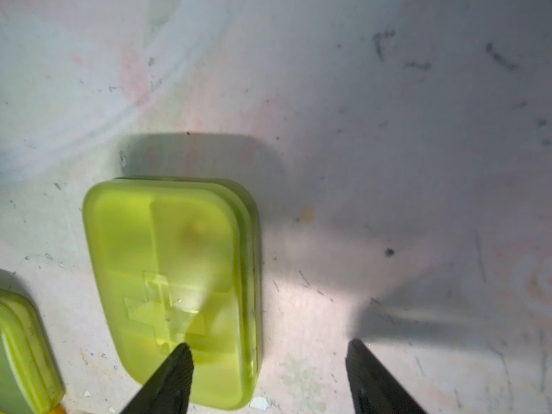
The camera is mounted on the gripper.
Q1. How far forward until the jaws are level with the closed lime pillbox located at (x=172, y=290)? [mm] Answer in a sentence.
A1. The forward distance from the fingertips along the gripper's pointing direction to the closed lime pillbox located at (x=172, y=290) is 9 mm.

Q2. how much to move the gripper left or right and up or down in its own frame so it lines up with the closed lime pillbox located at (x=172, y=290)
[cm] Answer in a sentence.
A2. In the gripper's frame, pointing the fingers straight at the closed lime pillbox located at (x=172, y=290) calls for a shift of 3.7 cm to the left and 2.1 cm up.

